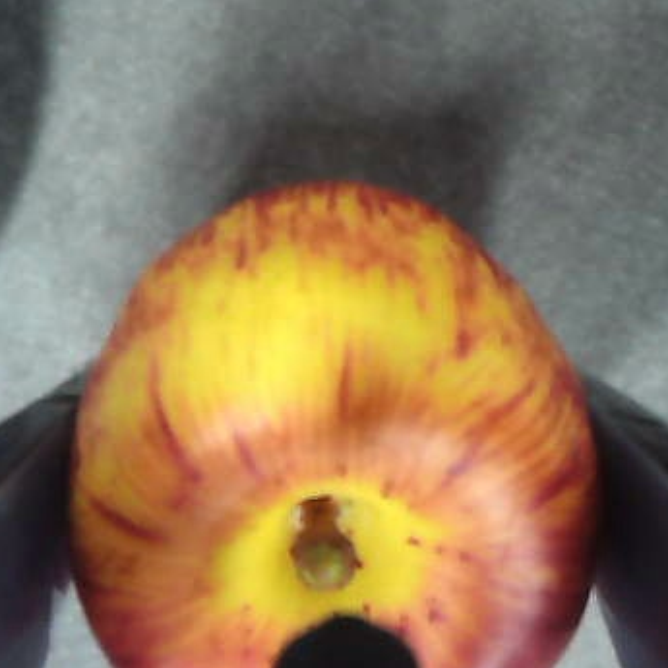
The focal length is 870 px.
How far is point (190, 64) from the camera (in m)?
0.151
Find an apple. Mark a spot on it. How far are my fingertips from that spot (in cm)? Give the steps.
Where the fingertips would meet: pixel (332, 392), depth ≈ 13.4 cm
Apple: pixel (332, 419), depth ≈ 8.8 cm
Ahead = object depth - fingertip depth = 8.8 - 13.4 = -4.6 cm
Right of the fingertips ≈ 0.0 cm
Down from the fingertips ≈ -0.6 cm
Total distance = √(ahead² + right² + down²) = √((-4.6)² + 0.0² + (-0.6)²) = 4.6 cm
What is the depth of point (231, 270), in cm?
9.7
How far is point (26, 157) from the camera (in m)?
0.155
